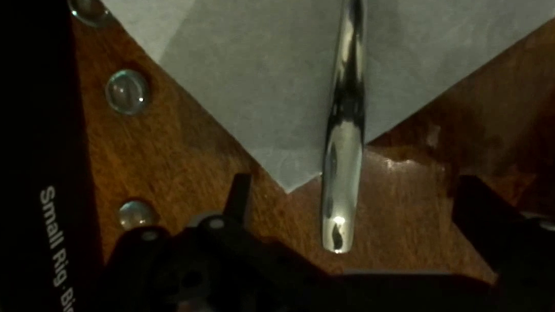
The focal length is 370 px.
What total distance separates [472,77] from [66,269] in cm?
18.7

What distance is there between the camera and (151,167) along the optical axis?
175mm

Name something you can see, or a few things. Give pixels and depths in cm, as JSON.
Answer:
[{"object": "long black box", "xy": [13, 140], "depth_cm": 12.7}, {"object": "metal spoon", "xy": [343, 181], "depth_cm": 14.9}]

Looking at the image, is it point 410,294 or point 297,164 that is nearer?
point 410,294

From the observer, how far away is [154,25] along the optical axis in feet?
0.481

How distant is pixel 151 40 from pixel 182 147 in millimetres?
48

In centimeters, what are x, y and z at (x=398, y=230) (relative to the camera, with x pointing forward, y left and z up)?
(17.6, -5.7, -3.5)

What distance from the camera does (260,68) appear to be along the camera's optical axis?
150 millimetres

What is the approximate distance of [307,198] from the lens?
0.175 meters

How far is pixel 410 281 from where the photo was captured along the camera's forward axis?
0.094 meters

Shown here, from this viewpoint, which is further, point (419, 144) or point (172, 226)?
point (172, 226)

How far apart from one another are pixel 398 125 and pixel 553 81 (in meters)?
0.060

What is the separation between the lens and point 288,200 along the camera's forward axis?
0.176 m

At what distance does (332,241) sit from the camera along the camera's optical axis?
0.523 feet

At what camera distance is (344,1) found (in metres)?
0.136

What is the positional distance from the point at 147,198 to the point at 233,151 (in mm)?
50

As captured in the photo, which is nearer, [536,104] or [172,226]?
[536,104]

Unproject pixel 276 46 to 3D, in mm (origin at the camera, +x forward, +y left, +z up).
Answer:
(146, 0, 43)
